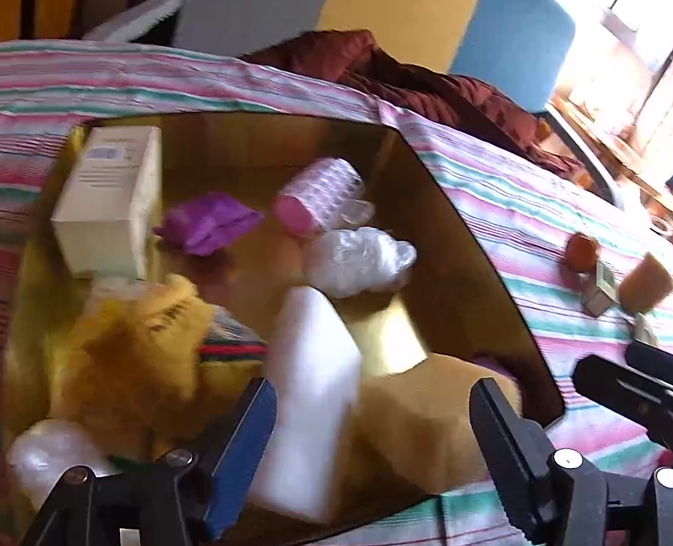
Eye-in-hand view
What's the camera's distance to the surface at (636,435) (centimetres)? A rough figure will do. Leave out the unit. 24
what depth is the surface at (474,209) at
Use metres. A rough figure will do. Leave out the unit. 0.37
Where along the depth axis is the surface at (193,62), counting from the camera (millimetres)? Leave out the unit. 414
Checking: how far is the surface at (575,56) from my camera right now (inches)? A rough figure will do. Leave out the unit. 42
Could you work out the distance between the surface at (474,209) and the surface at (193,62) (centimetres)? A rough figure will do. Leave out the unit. 40
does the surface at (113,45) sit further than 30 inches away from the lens no
